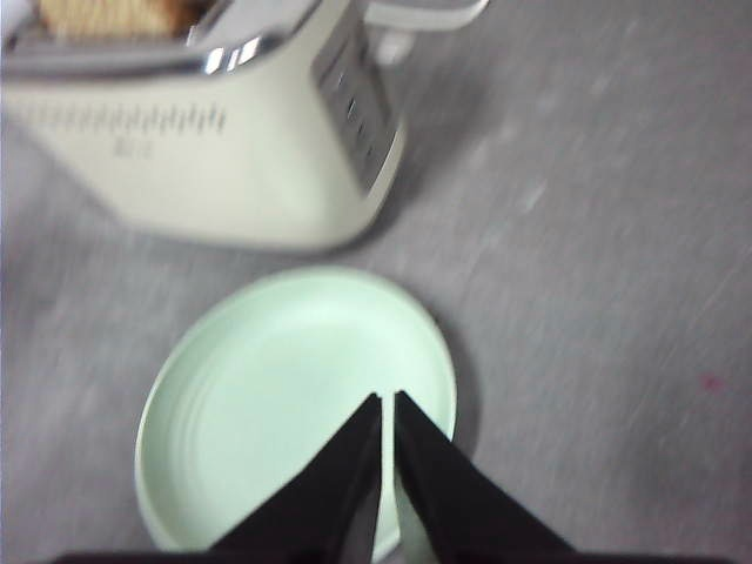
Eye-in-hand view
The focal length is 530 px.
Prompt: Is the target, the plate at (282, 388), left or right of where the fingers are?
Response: left

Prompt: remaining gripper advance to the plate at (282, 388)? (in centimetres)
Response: 19.9

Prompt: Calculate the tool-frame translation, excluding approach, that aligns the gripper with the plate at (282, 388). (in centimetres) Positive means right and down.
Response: (-6.9, 12.3)

